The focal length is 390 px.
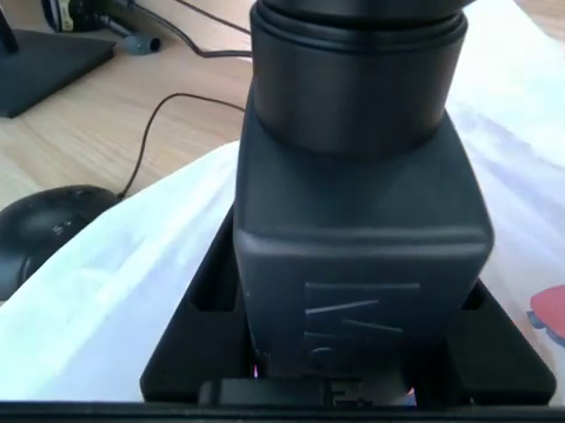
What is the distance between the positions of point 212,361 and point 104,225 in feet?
0.313

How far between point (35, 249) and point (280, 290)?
0.181 m

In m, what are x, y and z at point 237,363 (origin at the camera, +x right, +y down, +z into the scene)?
(-0.008, 0.027, 0.070)

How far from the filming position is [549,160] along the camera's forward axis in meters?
0.130

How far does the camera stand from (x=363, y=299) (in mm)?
62

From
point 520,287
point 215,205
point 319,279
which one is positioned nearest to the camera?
point 319,279

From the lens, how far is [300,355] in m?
0.077

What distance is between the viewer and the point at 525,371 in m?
0.067

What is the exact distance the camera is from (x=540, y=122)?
12.0cm

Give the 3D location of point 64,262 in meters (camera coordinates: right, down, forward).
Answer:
(-0.076, 0.018, 0.137)

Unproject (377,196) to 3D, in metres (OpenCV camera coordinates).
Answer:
(0.014, -0.002, 0.058)

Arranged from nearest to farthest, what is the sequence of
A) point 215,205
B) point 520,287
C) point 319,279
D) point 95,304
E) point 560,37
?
point 319,279 < point 95,304 < point 215,205 < point 520,287 < point 560,37

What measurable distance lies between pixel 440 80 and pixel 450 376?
53mm

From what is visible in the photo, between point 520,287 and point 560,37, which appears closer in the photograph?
point 520,287

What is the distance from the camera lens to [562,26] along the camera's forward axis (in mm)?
265

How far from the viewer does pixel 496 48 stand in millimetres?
118

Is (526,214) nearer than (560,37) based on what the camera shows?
Yes

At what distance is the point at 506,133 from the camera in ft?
0.421

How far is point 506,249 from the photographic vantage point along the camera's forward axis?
0.189 metres

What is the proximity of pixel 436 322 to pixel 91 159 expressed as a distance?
0.296 meters

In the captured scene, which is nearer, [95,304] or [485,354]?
[485,354]

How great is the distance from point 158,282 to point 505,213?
0.523 feet

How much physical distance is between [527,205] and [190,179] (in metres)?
0.149
